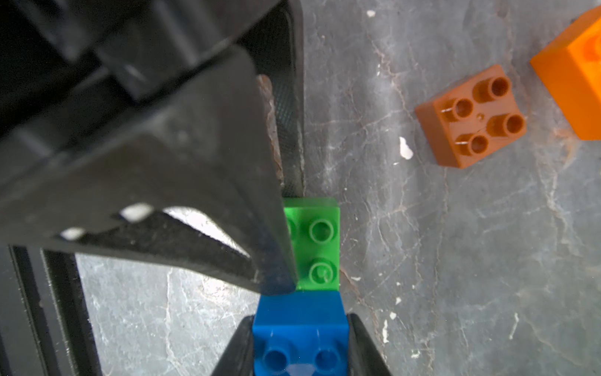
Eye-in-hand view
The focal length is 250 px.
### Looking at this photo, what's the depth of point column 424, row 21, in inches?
4.8

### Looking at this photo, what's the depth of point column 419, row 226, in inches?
5.4

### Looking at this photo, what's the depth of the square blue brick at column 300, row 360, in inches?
3.3

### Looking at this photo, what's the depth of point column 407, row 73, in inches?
4.9

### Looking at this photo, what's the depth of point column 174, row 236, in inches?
2.9

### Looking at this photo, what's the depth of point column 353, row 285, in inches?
5.6

